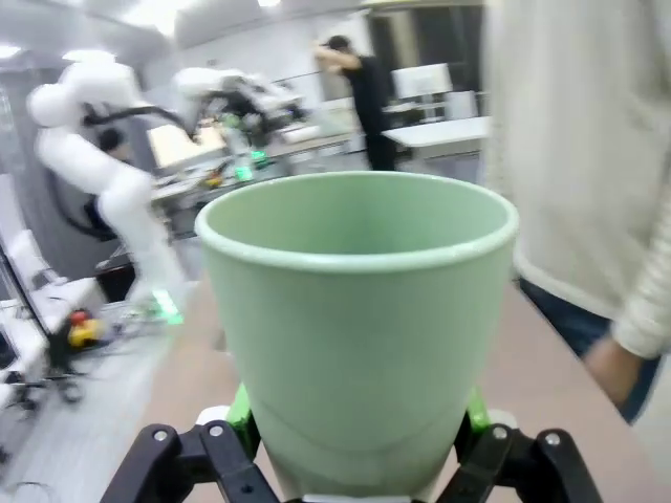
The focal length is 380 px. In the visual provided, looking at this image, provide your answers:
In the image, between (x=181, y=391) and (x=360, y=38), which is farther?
(x=360, y=38)

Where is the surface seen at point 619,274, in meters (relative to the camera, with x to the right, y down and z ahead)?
(0.364, 0.018, 0.392)

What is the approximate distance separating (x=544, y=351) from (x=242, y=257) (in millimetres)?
472

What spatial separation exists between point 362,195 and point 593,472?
1.168 ft

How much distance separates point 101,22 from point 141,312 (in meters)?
3.443

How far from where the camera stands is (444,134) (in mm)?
1855

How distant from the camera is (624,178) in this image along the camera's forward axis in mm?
342

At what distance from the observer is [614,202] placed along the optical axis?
0.363m

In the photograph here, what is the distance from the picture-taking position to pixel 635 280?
372 mm

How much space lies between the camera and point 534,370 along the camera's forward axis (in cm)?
40.1

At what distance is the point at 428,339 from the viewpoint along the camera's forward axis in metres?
0.067

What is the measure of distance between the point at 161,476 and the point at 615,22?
1.688 ft

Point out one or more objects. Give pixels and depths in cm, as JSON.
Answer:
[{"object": "cup", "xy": [356, 315], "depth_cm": 6.2}]

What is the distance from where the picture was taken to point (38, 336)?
80.2 cm

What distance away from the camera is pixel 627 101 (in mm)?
304

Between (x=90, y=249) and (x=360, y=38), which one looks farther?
(x=360, y=38)

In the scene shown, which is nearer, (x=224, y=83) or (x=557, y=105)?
(x=557, y=105)

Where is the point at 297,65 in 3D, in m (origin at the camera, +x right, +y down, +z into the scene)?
(-0.555, -2.781, 4.911)
